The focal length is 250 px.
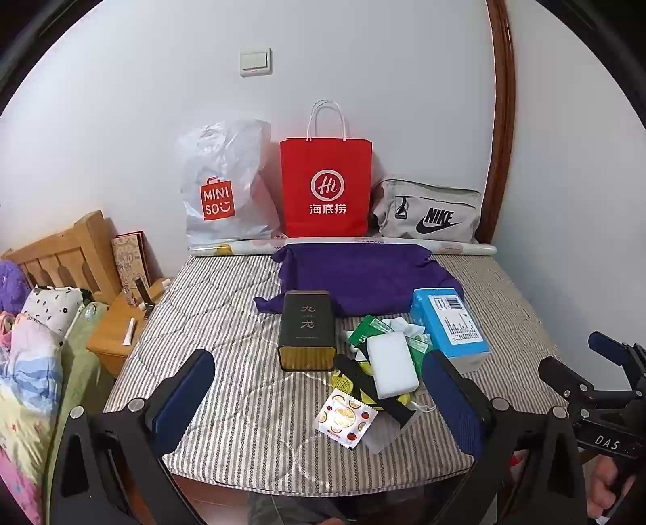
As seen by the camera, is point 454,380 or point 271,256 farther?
point 271,256

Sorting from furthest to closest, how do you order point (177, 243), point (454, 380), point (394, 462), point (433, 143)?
point (177, 243) > point (433, 143) > point (394, 462) > point (454, 380)

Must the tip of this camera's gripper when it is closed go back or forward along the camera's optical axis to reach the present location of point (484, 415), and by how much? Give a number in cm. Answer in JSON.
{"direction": "back", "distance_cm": 7.3}

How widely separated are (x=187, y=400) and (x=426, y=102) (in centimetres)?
84.4

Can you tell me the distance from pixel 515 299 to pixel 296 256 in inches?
22.51

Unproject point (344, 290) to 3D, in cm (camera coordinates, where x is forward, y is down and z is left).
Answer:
(50.6, 1.9, -5.1)

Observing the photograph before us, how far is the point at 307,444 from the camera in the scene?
264mm

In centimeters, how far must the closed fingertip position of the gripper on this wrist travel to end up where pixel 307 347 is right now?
20.0

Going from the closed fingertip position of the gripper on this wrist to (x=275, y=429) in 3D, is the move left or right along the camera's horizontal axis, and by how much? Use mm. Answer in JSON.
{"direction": "left", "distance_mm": 57}

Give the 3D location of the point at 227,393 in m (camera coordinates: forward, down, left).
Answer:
(0.319, 0.164, 0.135)

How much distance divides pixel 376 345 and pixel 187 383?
0.859 feet

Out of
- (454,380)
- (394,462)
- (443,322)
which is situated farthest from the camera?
(443,322)

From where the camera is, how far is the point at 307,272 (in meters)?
0.56

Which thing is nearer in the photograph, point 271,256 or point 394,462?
point 394,462

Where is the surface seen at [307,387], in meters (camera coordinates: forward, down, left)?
(0.335, 0.153, 0.017)

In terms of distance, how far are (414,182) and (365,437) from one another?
618 millimetres

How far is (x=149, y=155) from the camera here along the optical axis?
58.3 cm

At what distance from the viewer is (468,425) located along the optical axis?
0.199ft

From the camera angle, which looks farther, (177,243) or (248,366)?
(177,243)

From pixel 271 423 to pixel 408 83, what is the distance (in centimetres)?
86.7

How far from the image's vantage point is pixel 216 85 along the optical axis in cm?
49.4

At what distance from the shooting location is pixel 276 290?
513mm

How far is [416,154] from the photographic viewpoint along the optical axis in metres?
0.66

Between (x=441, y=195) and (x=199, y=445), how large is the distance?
30.62 inches

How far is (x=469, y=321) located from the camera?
35.2 cm

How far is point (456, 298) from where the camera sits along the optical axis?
402mm

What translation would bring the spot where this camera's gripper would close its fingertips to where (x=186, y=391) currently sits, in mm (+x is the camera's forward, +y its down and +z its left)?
(-55, 6, 49)
